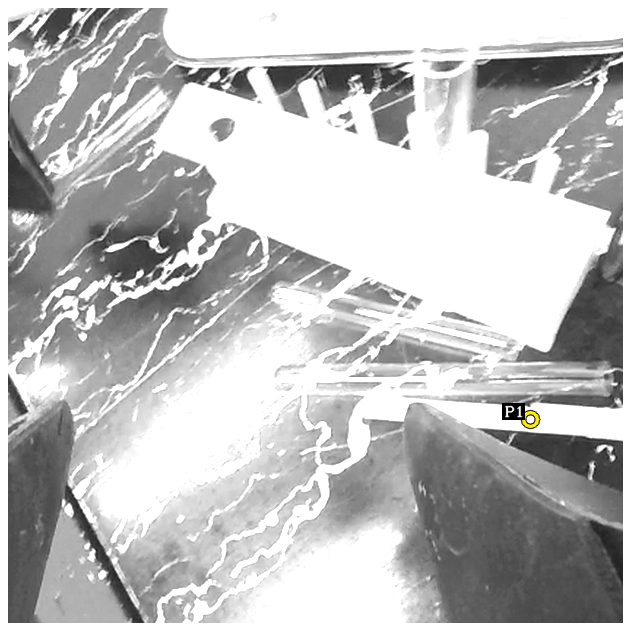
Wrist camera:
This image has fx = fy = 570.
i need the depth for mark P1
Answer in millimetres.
297
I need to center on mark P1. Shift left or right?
right
